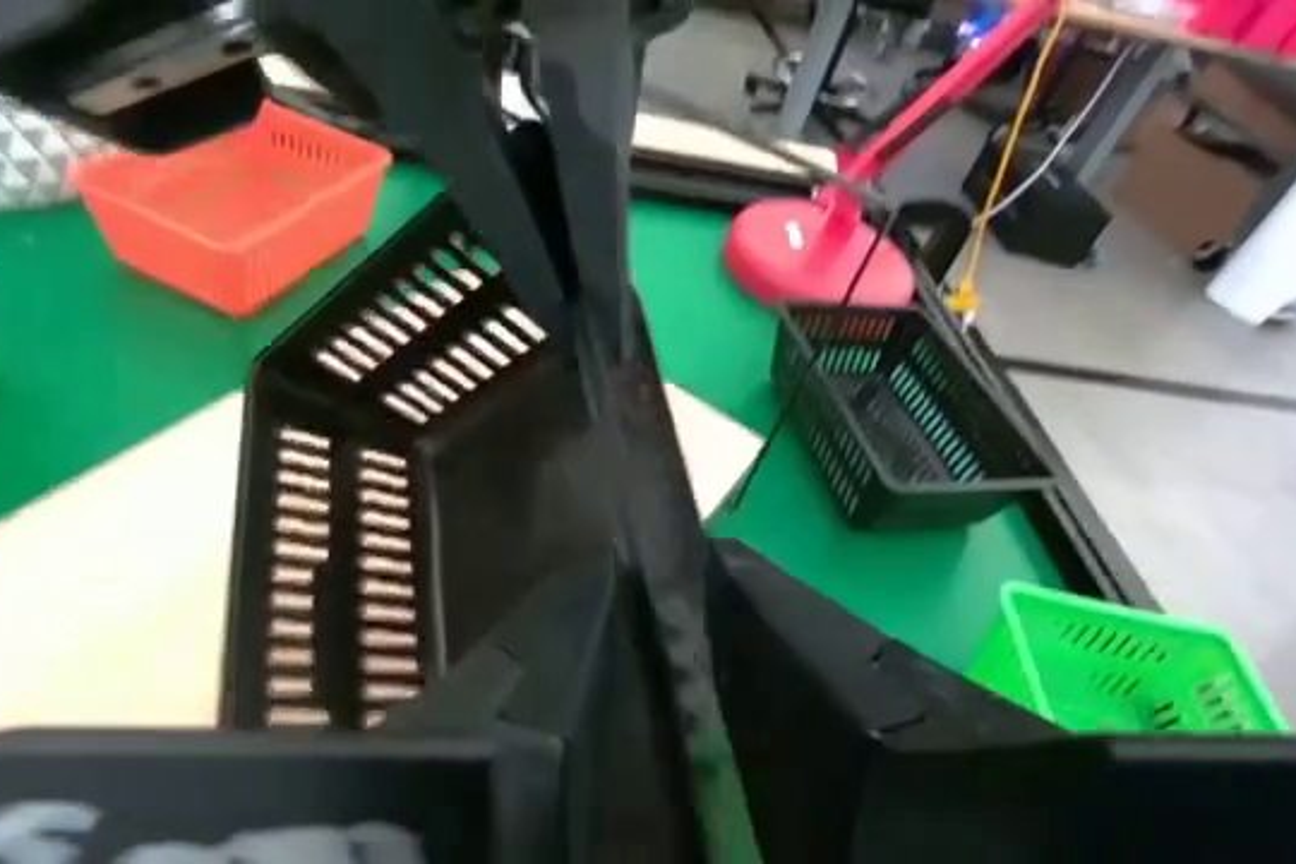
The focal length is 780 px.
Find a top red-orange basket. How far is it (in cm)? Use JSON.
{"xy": [224, 214], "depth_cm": 49.5}
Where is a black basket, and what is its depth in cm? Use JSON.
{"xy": [927, 459], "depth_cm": 47.3}
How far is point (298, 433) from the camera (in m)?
0.21
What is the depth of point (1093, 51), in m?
3.22
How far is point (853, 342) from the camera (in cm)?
50.4
